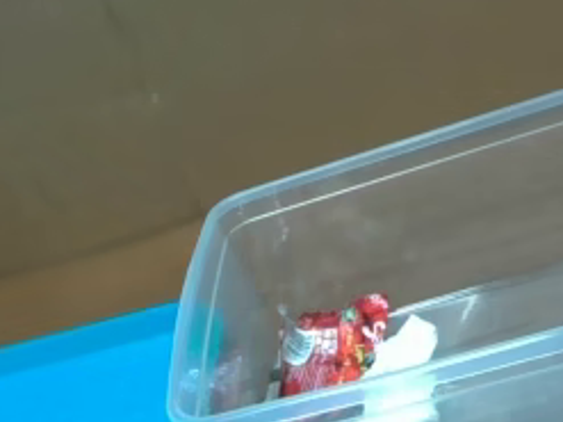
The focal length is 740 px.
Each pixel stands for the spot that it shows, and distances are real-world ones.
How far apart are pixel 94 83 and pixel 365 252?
29.8 centimetres

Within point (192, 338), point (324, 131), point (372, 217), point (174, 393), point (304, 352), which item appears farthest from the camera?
point (324, 131)

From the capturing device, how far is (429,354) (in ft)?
1.295

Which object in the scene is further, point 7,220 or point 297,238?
point 7,220

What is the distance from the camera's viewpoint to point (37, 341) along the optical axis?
0.527m

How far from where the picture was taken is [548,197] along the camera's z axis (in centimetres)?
41.6

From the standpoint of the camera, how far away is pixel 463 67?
59.2cm

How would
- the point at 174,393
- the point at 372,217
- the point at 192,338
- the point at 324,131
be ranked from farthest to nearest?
the point at 324,131
the point at 372,217
the point at 192,338
the point at 174,393

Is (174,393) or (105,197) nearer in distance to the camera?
(174,393)

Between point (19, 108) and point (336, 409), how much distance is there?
0.463 metres

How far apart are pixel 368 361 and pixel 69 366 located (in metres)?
0.231

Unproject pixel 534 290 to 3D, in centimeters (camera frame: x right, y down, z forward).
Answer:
(14.4, 4.5, 42.0)

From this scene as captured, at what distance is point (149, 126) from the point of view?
623mm

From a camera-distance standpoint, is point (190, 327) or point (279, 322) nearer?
point (190, 327)

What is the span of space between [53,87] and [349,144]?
0.822 ft

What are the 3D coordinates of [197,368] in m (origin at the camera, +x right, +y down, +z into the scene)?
(-0.034, 0.063, 0.299)

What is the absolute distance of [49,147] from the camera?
635mm

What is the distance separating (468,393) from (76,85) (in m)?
0.457

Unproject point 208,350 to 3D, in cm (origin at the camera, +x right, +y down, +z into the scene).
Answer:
(-3.1, 5.9, 31.5)

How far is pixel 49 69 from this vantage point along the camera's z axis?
0.605 meters

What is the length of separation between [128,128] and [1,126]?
10.9 cm

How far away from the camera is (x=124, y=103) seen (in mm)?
616

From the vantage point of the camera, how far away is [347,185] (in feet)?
1.362
